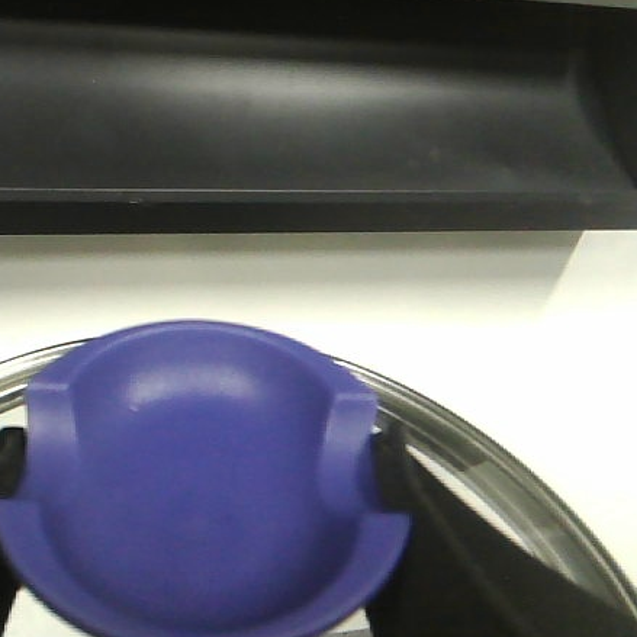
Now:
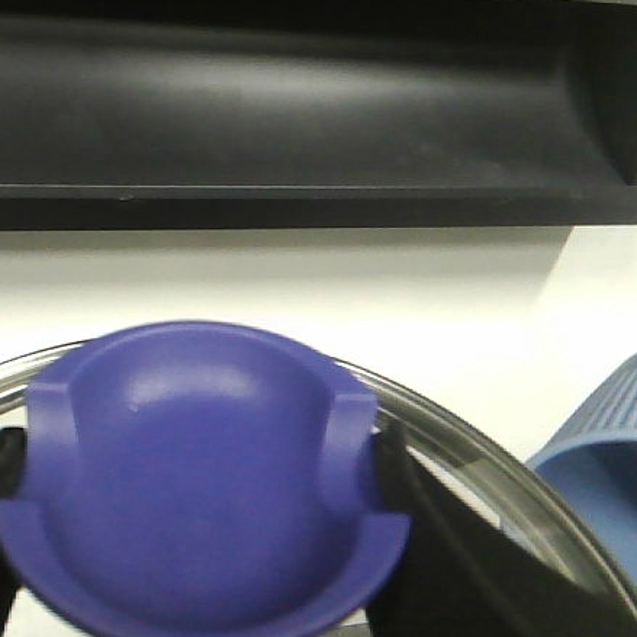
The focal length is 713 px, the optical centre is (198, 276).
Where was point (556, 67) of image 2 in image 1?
[567, 71]
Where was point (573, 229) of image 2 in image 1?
[583, 234]
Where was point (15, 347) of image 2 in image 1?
[17, 347]
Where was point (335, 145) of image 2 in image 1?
[345, 150]
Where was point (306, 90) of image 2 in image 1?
[316, 94]
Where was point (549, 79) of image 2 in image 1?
[559, 83]
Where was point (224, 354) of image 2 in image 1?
moved
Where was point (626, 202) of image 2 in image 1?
[636, 207]
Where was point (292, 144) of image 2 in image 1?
[301, 148]
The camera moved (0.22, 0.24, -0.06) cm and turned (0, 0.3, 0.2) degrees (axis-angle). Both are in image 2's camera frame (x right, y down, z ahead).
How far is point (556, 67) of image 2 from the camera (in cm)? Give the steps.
In image 1: (567, 71)
Lens distortion: small
Corrected for the turn = (567, 71) rotated by (0, -0.3, -0.2) degrees = (562, 70)
Parallax in x = 562 − 556 = 6 px, too small to triangulate
Depth ≈ 43.0 cm
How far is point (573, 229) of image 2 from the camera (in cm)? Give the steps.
In image 1: (583, 234)
Lens distortion: small
Corrected for the turn = (583, 234) rotated by (0, -0.3, -0.2) degrees = (578, 233)
Parallax in x = 578 − 573 = 5 px, too small to triangulate
Depth ≈ 48.7 cm
